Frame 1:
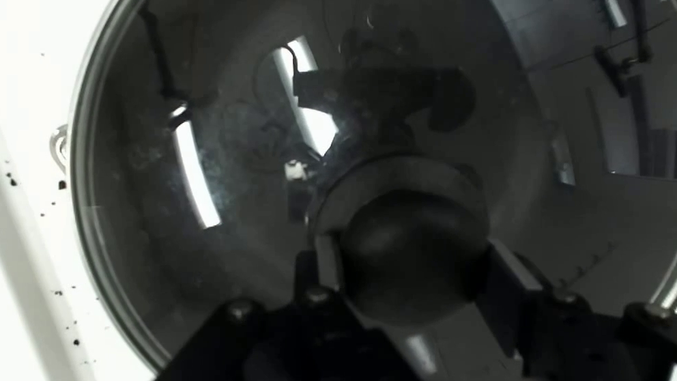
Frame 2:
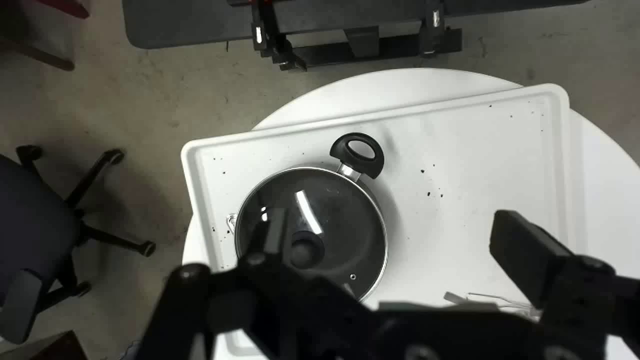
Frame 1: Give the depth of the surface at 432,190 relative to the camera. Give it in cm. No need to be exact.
16 centimetres
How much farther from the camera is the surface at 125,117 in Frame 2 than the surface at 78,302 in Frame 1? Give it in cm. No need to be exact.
129 centimetres
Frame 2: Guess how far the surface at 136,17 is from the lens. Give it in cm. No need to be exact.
50 centimetres
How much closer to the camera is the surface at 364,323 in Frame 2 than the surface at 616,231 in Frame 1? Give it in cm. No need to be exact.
15 centimetres
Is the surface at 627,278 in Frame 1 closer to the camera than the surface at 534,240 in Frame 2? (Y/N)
N
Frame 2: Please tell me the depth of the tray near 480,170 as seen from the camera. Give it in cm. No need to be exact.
62 centimetres
